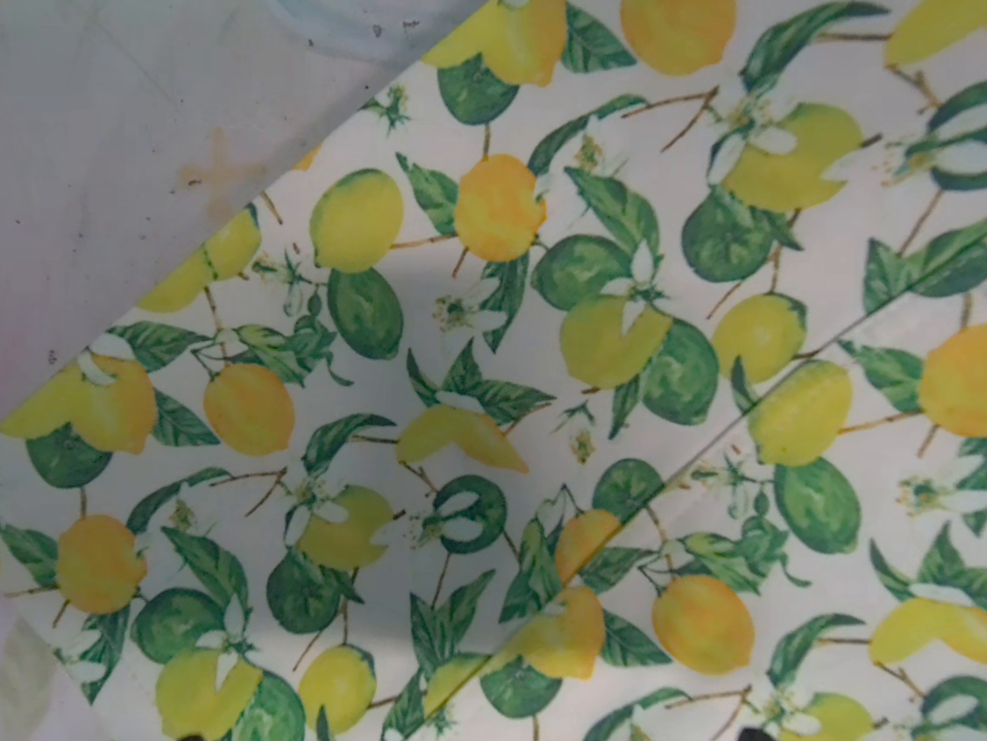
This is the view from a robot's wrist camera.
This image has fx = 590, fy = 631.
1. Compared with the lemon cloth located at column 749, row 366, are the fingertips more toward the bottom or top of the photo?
bottom
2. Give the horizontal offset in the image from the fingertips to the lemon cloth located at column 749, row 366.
right 68 mm
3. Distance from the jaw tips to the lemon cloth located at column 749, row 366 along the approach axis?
70 mm
